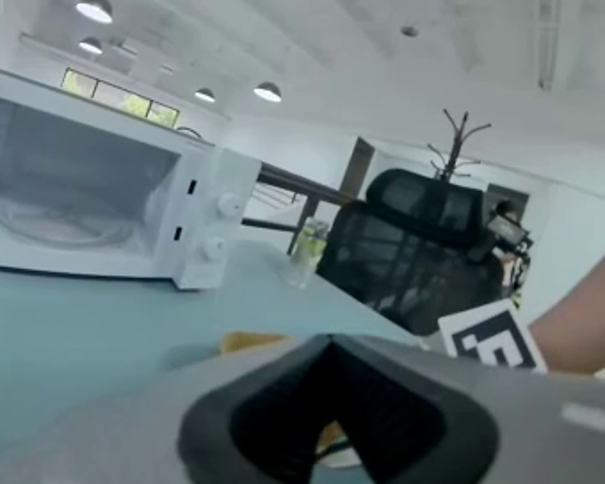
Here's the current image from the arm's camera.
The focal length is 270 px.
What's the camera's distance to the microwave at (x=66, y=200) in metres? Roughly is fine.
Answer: about 0.4 m
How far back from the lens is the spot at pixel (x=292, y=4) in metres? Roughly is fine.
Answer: about 3.3 m
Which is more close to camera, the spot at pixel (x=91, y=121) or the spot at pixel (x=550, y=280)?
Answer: the spot at pixel (x=91, y=121)
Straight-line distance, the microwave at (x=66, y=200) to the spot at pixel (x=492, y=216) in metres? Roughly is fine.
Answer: about 1.1 m
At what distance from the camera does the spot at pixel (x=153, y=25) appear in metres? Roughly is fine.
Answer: about 4.2 m
